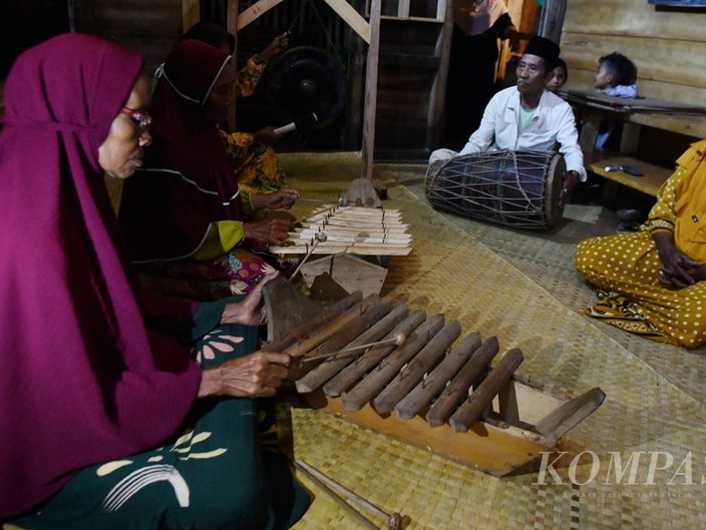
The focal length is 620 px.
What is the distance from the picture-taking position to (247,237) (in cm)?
281

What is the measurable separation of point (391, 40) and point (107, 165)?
4915 millimetres

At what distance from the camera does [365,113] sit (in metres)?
4.67

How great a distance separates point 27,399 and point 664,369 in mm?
2440

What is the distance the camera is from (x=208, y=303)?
2.26 meters

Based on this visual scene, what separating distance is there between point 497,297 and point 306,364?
156 centimetres

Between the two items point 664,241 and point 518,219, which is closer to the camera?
point 664,241

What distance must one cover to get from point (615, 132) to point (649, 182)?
141 centimetres

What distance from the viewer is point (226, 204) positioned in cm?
285

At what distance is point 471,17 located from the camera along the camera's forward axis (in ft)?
22.6

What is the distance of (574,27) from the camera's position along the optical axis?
5.53 meters

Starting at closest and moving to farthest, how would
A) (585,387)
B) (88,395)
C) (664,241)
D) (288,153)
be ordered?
(88,395) → (585,387) → (664,241) → (288,153)

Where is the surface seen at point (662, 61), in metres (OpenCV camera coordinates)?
(2.38, -1.57, 4.61)

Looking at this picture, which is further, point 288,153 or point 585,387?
point 288,153

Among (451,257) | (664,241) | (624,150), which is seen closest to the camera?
(664,241)

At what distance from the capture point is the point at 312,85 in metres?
5.60

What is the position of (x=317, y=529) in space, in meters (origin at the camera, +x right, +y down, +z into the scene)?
(-0.10, 0.73, 1.74)

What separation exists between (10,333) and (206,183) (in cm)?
140

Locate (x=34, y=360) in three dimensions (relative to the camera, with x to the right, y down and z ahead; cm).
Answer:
(-74, 22, 147)

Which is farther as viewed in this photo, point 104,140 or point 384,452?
point 384,452

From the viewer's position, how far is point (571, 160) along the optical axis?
4.22 m

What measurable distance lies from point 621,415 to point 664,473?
0.31m

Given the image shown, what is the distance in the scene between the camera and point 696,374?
2.66 metres
